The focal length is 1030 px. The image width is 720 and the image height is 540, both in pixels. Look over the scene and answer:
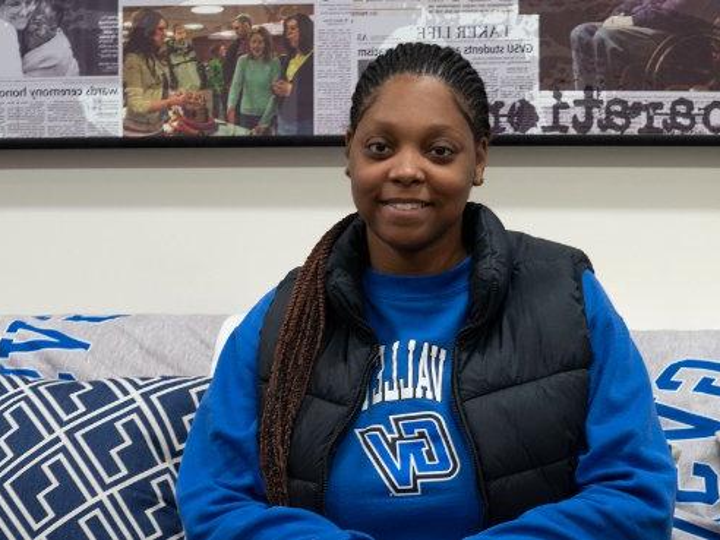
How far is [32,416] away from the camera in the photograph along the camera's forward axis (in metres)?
1.47

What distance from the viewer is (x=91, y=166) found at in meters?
1.86

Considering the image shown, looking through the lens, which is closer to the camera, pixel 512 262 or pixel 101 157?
pixel 512 262

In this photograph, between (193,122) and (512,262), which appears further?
(193,122)

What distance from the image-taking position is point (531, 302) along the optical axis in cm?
124

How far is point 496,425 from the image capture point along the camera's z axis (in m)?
1.17

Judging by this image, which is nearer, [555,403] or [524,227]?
[555,403]

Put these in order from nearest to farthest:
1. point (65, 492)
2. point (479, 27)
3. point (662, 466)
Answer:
1. point (662, 466)
2. point (65, 492)
3. point (479, 27)

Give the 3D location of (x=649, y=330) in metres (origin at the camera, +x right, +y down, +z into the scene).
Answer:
(0.49, 0.10, 1.74)

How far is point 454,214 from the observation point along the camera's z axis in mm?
1233

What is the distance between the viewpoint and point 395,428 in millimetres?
1193

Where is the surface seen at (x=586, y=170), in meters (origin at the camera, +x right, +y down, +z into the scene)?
(0.39, -0.17, 1.76)

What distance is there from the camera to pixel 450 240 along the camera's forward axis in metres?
1.29

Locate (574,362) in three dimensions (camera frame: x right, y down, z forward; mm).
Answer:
(250, 107, 1196)

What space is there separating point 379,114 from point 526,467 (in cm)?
44

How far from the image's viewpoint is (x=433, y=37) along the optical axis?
5.70ft

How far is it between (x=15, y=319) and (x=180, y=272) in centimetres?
29

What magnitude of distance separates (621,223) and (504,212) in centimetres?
20

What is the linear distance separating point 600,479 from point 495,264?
28cm

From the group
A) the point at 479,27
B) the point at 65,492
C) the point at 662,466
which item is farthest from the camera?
the point at 479,27

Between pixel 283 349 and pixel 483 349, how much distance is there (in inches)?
9.6

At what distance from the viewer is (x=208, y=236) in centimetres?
184

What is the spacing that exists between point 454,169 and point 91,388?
65cm
